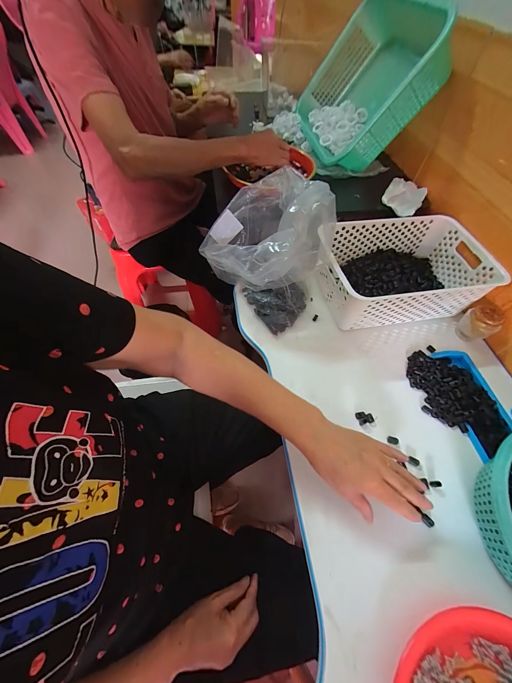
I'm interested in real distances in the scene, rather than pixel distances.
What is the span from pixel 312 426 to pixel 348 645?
23.5cm

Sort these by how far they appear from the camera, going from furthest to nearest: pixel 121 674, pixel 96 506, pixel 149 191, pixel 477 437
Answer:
pixel 149 191 > pixel 477 437 > pixel 121 674 > pixel 96 506

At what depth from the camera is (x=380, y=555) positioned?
33.6 cm

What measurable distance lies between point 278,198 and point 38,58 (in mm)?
583

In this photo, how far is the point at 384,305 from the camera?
456 millimetres

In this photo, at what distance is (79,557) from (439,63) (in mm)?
975

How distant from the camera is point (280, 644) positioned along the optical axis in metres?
0.414

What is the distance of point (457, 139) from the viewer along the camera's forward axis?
0.586 metres

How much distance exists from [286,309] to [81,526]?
42.4cm

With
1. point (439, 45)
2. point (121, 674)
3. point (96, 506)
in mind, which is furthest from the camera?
point (439, 45)

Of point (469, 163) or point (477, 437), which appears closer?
point (477, 437)

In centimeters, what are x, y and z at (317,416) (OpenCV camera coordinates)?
(7.9, 9.7, 33.5)

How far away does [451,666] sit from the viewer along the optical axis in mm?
283

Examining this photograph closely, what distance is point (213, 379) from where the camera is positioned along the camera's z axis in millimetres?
330

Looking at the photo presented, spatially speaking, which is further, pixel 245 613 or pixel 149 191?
pixel 149 191

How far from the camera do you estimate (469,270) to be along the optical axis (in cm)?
56.0

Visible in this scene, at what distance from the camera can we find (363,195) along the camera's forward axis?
0.729 meters

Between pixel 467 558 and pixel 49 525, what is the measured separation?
468 mm

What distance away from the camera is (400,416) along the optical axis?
439 mm

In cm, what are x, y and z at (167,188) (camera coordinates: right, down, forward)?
(-25.6, -44.4, 75.5)

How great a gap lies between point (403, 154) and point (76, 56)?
846 mm

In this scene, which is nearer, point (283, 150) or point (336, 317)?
point (336, 317)

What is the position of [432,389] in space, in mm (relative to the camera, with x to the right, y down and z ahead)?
(314, 86, 461)
